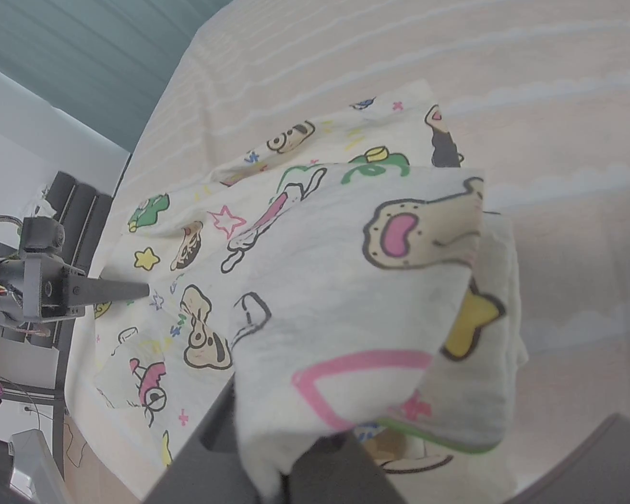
depth separation the spot at pixel (223, 129) to the spot at pixel (177, 103) - 15.5 cm
the spot at pixel (321, 6) depth - 30.5 cm
the spot at pixel (87, 351) z-depth - 28.4 cm
distance from camera to the spot at pixel (334, 102) - 21.2 cm
distance camera to the spot at pixel (111, 285) - 15.7 cm
camera-to-spot at pixel (212, 95) distance - 35.1 cm
line length the spot at pixel (321, 6) to the spot at pixel (87, 351) - 70.2 cm
